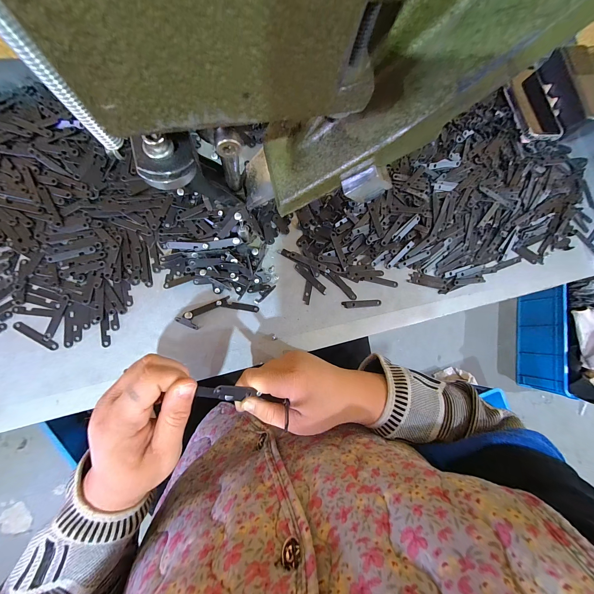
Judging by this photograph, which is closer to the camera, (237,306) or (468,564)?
(468,564)

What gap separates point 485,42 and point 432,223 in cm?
29.9

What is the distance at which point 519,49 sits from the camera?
8.2 cm

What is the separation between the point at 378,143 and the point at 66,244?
0.352 meters

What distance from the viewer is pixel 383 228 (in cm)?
34.6

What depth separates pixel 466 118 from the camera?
394 millimetres

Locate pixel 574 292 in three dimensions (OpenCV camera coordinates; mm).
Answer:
(1260, -23, 1143)

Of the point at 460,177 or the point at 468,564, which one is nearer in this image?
the point at 468,564

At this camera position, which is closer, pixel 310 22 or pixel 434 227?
pixel 310 22

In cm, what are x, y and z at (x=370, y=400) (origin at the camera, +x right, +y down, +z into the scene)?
(7.4, 10.3, 25.1)

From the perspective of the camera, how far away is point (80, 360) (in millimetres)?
282

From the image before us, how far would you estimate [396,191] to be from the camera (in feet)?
1.161

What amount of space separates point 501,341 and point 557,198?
3.771 feet

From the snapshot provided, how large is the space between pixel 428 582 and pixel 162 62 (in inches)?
10.24

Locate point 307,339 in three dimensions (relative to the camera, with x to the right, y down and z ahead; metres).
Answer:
(0.013, 0.055, 0.320)

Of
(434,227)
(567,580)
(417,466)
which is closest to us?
(567,580)

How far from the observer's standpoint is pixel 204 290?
0.309 m

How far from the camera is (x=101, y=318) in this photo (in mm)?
289

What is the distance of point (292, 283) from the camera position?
328 millimetres

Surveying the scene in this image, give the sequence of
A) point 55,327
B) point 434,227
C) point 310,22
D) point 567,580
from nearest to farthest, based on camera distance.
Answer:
point 310,22 → point 567,580 → point 55,327 → point 434,227

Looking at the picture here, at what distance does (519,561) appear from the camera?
13.7cm

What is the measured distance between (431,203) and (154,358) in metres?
0.391

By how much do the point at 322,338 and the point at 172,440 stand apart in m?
0.193
